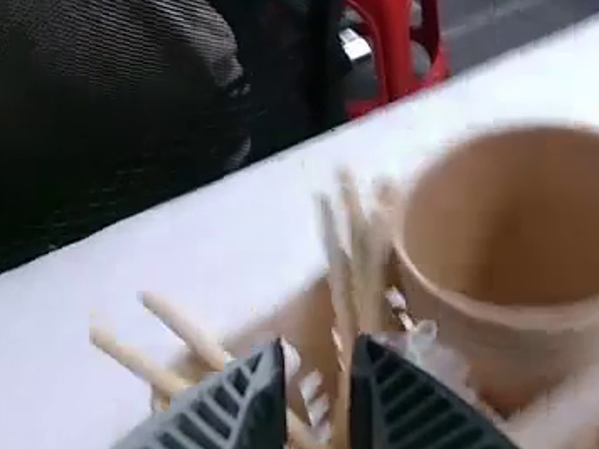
Calculate the distance from the surface at (x=227, y=147) to the surface at (x=22, y=69).
A: 19.5 cm
B: 34.9 cm
-> A
Calculate the distance from the surface at (x=221, y=261) to the surface at (x=212, y=219).
A: 3.2 cm
B: 5.4 cm
-> A
Calculate the distance from the surface at (x=53, y=264) to the surface at (x=542, y=153).
A: 17.4 cm
B: 30.1 cm
-> B
